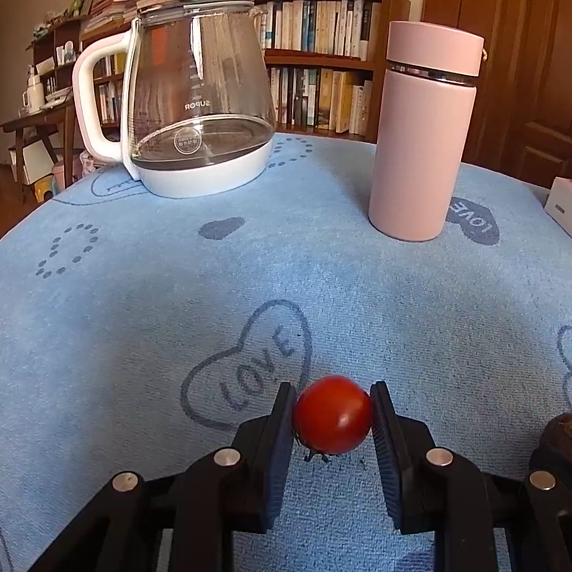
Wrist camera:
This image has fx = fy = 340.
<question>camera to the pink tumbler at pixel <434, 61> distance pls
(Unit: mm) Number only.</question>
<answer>161</answer>
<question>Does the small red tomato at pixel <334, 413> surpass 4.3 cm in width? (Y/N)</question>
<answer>N</answer>
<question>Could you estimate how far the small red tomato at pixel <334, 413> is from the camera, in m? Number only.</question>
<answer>0.104</answer>
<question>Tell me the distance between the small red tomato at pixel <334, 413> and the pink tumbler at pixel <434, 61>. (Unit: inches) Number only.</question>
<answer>7.8</answer>
